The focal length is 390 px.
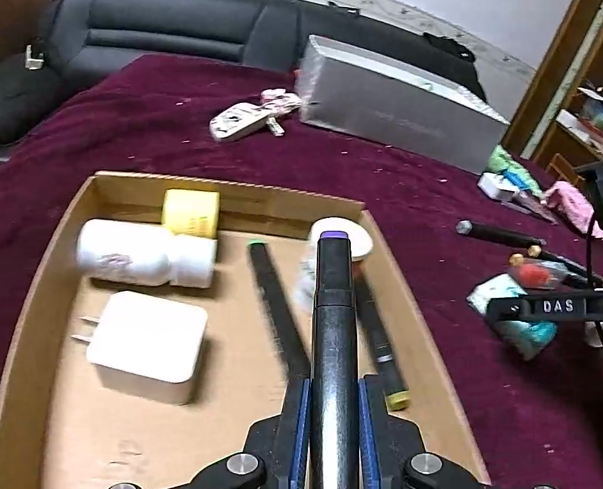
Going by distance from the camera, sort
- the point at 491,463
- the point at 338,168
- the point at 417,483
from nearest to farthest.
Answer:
the point at 417,483, the point at 491,463, the point at 338,168

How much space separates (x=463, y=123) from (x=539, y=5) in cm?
167.4

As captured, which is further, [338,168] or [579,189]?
[579,189]

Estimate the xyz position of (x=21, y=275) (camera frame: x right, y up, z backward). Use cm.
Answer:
(-17.0, -1.3, -19.4)

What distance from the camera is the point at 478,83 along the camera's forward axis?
1.534 meters

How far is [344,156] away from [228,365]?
0.318 metres

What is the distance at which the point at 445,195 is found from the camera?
0.462 metres

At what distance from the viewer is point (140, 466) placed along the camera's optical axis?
141mm

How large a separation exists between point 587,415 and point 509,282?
0.143m

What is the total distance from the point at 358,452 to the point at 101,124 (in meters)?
0.374

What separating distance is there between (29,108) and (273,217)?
112.4 cm

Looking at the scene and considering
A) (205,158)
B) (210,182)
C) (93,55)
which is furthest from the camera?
(93,55)

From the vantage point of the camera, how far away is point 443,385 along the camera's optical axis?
184mm

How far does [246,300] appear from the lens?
0.237 metres

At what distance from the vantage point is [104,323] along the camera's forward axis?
16.6 cm

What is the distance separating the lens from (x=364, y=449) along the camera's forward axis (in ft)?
0.281

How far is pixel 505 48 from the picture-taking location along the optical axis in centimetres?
158.2

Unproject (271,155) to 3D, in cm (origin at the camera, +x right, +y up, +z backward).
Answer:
(-3.1, 9.3, -40.3)

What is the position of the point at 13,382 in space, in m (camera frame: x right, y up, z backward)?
(-0.120, -0.052, -0.123)

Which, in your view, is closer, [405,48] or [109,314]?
[109,314]

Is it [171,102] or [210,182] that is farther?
[171,102]

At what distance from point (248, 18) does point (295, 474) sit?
1487 millimetres

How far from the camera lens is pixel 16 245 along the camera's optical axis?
8.18 inches
